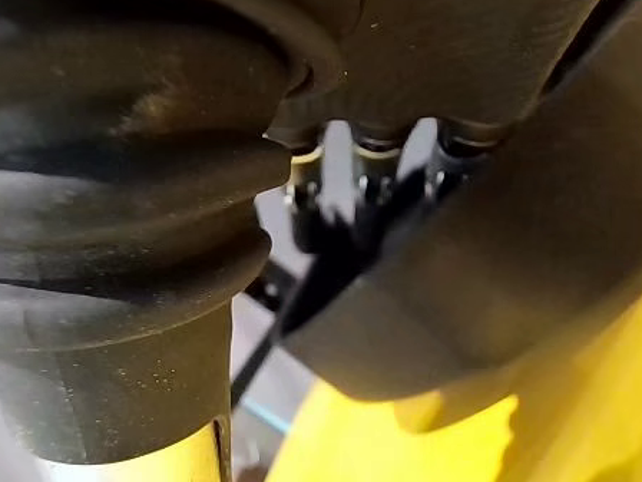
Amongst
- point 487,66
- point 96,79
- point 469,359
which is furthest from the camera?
point 469,359

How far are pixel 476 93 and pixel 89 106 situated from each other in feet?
0.22

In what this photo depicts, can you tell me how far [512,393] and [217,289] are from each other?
0.14 meters

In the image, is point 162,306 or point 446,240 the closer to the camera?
point 162,306

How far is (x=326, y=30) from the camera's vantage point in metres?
0.06

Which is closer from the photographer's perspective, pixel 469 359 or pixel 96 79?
pixel 96 79

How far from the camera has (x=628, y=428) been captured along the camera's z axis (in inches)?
4.53

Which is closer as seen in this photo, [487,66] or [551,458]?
[487,66]

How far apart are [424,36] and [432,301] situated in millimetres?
60

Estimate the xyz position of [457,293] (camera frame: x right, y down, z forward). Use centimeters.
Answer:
(3.4, 1.3, 10.7)

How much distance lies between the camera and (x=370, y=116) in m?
0.09

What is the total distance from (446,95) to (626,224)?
59 mm

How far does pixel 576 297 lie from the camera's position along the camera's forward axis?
10.9cm

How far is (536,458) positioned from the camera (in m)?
0.14

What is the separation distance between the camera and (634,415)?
116mm

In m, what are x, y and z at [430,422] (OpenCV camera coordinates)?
(0.051, 0.084, 0.192)

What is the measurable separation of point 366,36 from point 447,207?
0.04 meters

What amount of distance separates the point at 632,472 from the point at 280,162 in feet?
0.39

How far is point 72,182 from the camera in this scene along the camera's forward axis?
1.79 inches

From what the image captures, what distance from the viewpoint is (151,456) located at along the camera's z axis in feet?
0.21

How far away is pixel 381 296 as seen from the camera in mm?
110

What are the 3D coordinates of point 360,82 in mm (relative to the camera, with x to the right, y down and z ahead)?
(7, -28, 83)

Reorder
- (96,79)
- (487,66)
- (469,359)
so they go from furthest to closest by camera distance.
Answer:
(469,359)
(487,66)
(96,79)
